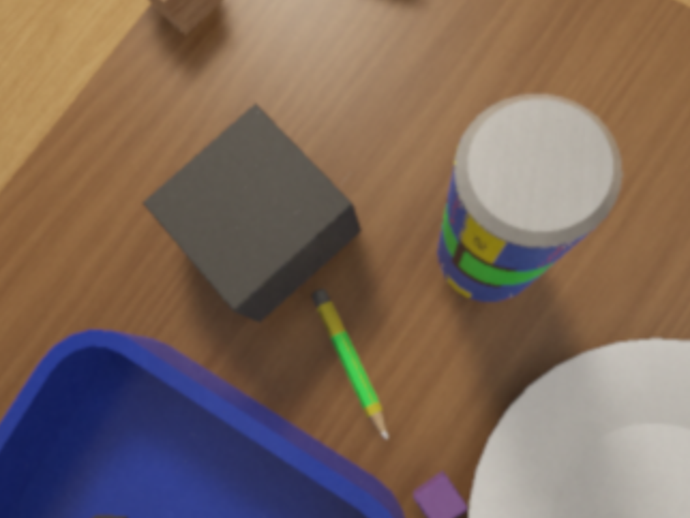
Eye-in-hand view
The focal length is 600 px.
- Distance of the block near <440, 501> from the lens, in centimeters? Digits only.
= 28.3
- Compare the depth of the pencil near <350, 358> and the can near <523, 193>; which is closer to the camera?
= can
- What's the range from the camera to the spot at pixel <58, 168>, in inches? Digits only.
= 14.3
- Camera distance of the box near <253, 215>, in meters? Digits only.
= 0.288
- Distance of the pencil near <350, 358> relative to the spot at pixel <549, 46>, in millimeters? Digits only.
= 211
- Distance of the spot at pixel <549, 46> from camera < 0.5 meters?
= Yes
